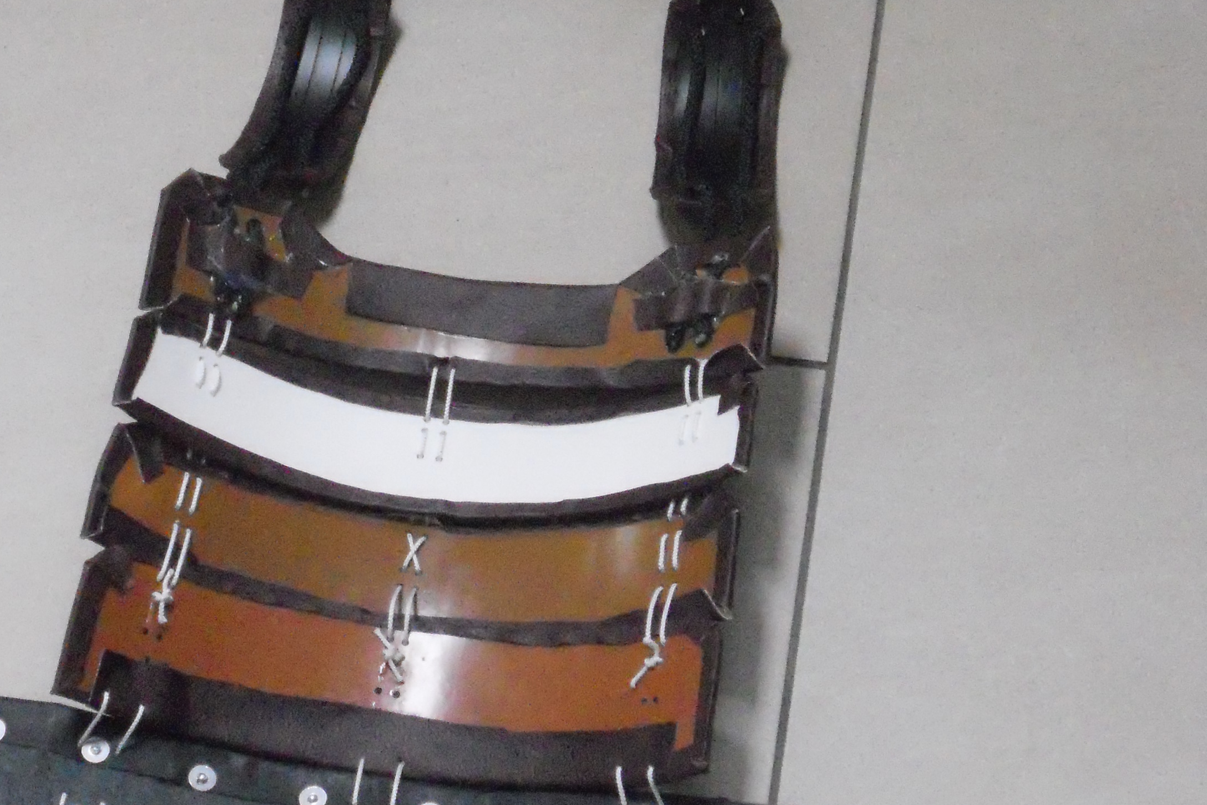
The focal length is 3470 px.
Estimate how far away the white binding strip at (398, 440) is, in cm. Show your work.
Endpoints: (131, 394), (734, 467)
Physical size ≈ 29.2 cm
Apparent size = √((734 − 131)² + (467 − 394)²) = 607 px
Distance from the camera = focal length × physical size / apparent size = 3470 × 29.2 / 607 = 166.9 cm
